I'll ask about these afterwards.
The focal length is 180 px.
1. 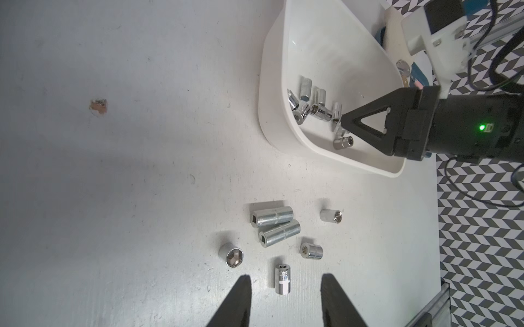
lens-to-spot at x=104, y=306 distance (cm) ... 12.7
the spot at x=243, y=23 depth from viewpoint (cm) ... 20.8
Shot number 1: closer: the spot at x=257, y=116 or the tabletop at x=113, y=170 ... tabletop at x=113, y=170
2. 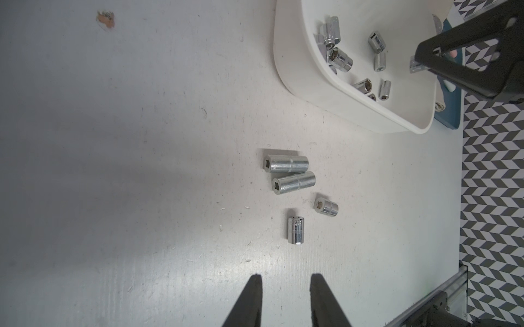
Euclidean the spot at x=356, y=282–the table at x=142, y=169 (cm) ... 30.2
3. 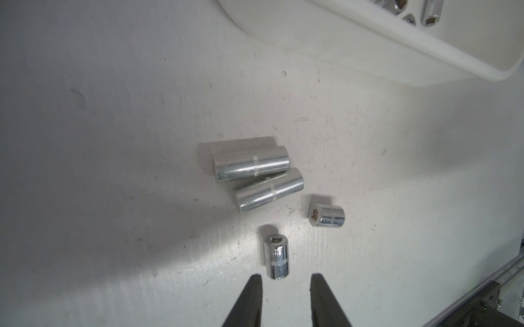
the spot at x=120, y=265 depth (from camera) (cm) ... 10.2
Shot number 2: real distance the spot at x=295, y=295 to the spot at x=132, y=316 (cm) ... 15.5
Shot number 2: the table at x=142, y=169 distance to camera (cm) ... 13.4
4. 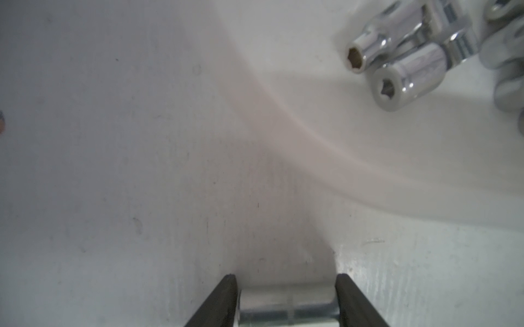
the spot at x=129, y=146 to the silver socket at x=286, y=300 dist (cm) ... 10.3
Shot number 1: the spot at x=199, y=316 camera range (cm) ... 16.3
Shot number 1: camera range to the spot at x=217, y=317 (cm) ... 6.3
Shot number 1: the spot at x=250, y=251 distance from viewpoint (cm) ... 19.6
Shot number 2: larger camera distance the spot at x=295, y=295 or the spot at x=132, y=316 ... spot at x=295, y=295
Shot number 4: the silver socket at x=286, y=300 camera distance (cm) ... 8.7
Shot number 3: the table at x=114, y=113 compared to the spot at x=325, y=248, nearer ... table at x=114, y=113
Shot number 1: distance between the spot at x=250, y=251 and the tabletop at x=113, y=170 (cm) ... 13.8
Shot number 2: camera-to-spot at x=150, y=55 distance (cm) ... 13.7
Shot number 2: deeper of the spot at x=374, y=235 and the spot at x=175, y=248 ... spot at x=374, y=235
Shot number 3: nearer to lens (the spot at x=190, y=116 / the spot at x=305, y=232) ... spot at x=190, y=116
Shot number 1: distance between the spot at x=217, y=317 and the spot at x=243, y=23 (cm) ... 25.1
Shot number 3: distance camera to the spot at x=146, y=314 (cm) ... 11.1
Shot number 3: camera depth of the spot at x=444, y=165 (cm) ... 23.7
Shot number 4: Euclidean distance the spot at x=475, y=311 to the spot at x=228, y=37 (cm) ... 19.0
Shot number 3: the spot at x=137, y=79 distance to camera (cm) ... 9.5
